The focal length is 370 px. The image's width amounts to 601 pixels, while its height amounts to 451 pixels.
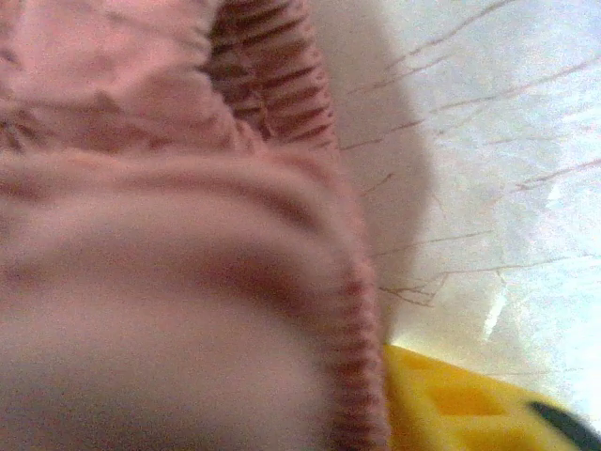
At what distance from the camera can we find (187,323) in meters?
0.059

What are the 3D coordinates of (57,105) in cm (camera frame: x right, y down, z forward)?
(-4.3, -2.2, 6.6)

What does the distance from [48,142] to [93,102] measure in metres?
0.012

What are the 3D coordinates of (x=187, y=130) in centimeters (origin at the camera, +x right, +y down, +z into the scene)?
(-2.0, -1.8, 6.8)

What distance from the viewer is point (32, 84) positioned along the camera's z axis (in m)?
0.066

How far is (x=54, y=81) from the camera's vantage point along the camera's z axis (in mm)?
66

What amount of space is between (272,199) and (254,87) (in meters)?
0.025

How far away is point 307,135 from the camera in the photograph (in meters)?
0.079

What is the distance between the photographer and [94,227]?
2.43 inches

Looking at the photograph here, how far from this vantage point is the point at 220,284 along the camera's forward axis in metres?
0.064

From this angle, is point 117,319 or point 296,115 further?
point 296,115

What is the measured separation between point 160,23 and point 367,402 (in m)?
0.073

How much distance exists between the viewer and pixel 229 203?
2.72 inches

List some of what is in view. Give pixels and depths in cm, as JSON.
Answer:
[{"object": "bunched waistband", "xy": [283, 103], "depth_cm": 7.7}]

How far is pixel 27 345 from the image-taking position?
2.09 inches

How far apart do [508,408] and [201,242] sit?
0.193ft
